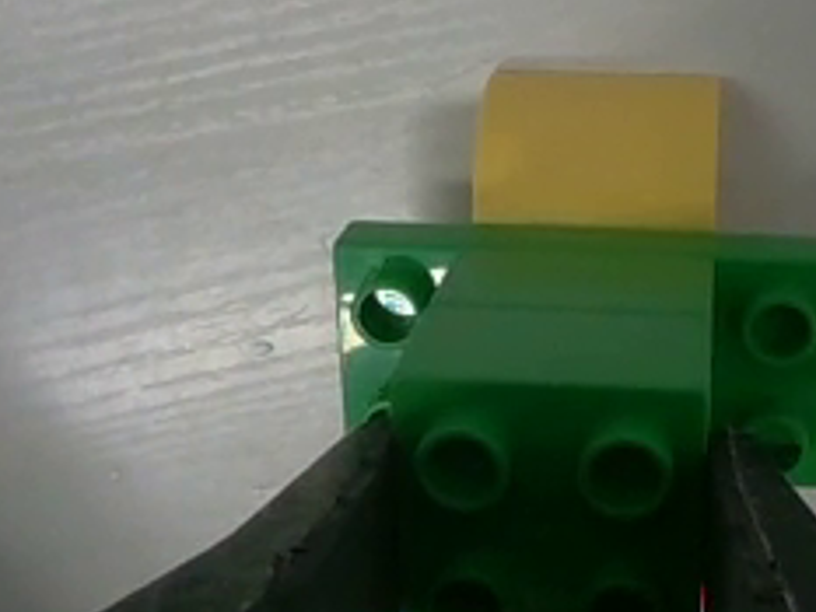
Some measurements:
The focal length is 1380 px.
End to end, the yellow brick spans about 0.032 meters.
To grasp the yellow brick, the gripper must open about 0.020 meters.
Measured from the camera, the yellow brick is 0.183 meters away.
